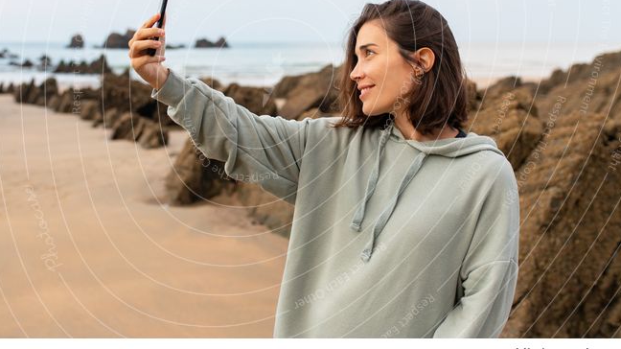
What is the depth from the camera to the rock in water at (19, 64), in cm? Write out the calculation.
Edges: (8, 63), (33, 63)
True size across the view ≈ 34.4 cm
Size in pixels = 33 − 8 = 25 px
Focal length ≈ 670 px
Distance from the camera = focal length × true size / size in pixels = 670 × 34.4 / 25 = 921.9 cm
